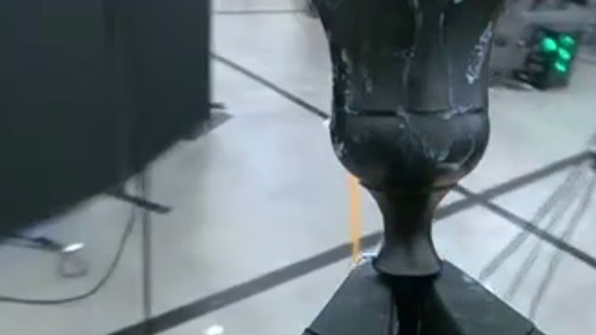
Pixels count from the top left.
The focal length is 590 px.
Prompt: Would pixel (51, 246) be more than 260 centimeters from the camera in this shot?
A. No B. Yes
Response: A

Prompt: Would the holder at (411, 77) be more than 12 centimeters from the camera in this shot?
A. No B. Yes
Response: A

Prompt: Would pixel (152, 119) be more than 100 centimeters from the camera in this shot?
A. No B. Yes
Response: B

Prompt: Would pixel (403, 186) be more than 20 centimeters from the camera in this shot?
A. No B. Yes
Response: A

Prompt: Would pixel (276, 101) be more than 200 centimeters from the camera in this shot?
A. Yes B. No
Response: A

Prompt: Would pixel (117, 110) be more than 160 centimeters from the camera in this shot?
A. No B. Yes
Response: B

